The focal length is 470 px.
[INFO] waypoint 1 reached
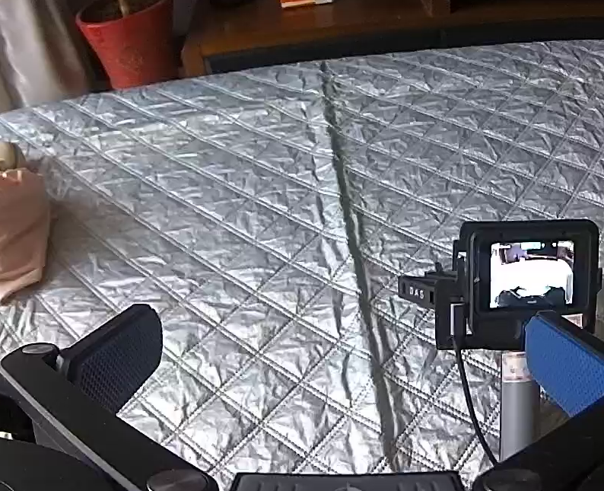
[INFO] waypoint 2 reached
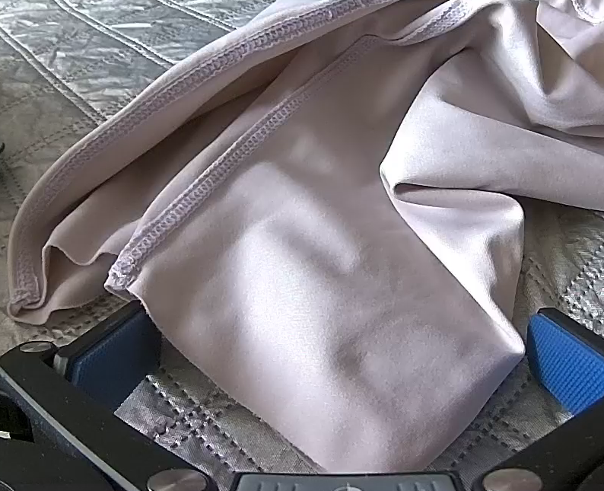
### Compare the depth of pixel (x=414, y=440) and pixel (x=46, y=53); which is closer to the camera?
Pixel (x=414, y=440)

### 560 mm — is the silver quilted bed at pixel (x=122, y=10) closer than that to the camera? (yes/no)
Yes

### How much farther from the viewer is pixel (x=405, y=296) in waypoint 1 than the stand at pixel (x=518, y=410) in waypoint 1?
About 91 mm

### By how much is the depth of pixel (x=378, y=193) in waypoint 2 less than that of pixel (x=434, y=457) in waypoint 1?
216 mm

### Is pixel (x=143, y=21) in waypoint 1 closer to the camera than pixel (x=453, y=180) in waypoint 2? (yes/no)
No

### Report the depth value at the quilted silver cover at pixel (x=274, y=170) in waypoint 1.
About 605 mm

